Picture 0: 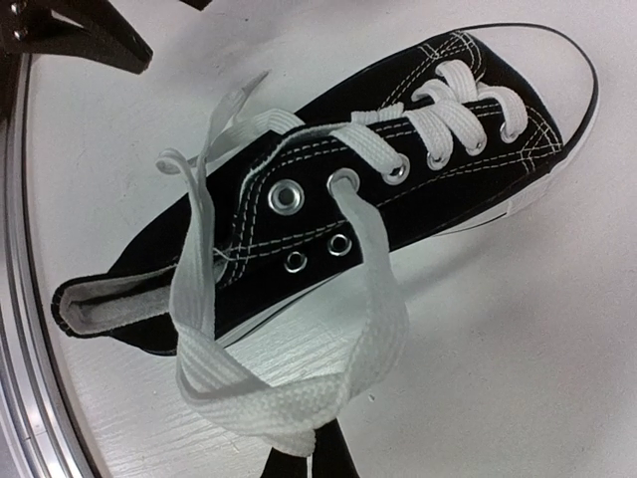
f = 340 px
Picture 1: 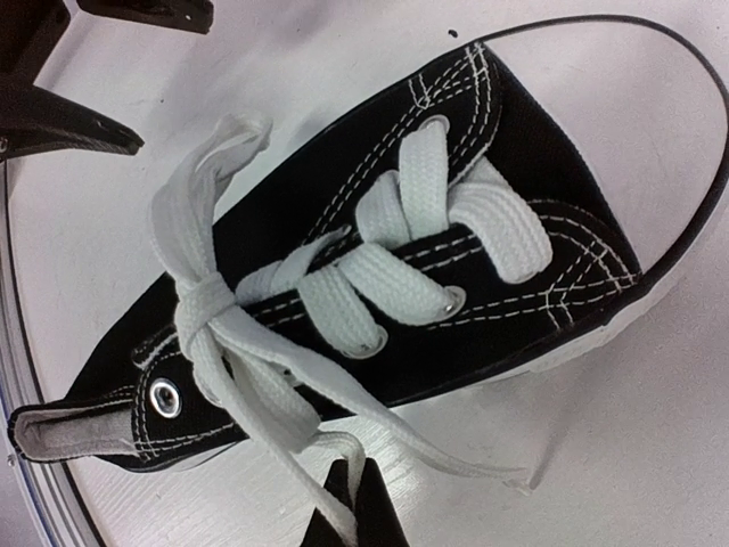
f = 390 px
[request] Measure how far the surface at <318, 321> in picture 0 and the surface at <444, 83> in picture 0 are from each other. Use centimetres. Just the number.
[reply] 11.0
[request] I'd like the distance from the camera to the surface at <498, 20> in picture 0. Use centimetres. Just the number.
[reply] 15.9
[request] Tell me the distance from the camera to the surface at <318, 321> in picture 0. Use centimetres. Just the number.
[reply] 14.8
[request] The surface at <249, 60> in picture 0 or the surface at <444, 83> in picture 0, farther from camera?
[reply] surface at <249, 60> in picture 0
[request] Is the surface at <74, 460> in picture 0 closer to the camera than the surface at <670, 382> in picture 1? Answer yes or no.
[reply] No
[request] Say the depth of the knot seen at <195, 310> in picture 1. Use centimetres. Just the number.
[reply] 6.7
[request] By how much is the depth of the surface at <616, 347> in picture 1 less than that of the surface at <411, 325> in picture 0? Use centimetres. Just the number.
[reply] 4.6
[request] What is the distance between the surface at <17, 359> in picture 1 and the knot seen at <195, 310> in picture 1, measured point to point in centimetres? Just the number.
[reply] 29.8
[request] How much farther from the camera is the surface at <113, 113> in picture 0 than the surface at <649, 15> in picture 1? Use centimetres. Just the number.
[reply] 11.3
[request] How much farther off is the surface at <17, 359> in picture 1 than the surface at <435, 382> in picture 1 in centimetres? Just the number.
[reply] 14.6
